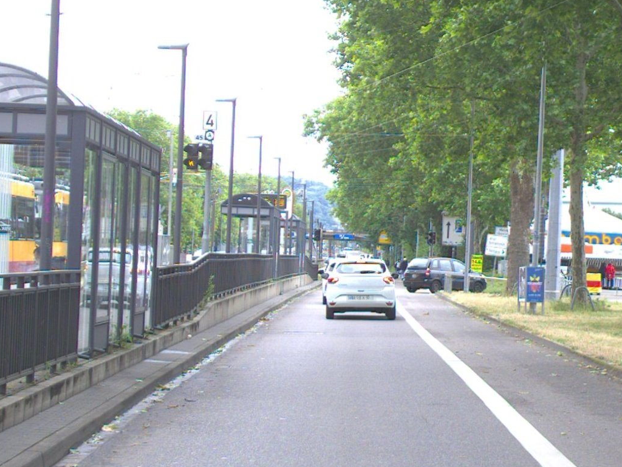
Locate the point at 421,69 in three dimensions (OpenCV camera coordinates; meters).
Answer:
(3.14, -4.61, 58.87)

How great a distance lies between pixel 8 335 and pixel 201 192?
1938 centimetres

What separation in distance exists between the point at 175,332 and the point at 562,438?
12184 millimetres

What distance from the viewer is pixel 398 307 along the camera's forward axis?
166 ft

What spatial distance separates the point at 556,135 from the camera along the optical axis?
64260mm

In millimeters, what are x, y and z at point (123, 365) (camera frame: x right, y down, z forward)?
(-2006, 1396, 22268)

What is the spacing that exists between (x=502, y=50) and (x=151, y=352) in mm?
31587

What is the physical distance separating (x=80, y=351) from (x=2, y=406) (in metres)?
4.04

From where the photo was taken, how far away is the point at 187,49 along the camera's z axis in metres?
35.0

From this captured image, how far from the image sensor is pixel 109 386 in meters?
21.1

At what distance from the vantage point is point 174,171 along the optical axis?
28.9m

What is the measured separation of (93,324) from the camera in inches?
815

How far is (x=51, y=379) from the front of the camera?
1814 centimetres

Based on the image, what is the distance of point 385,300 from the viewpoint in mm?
50323

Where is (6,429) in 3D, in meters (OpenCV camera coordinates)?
(-2.19, 1.40, 15.03)

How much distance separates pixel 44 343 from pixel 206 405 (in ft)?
11.6

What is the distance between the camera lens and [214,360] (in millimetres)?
29356
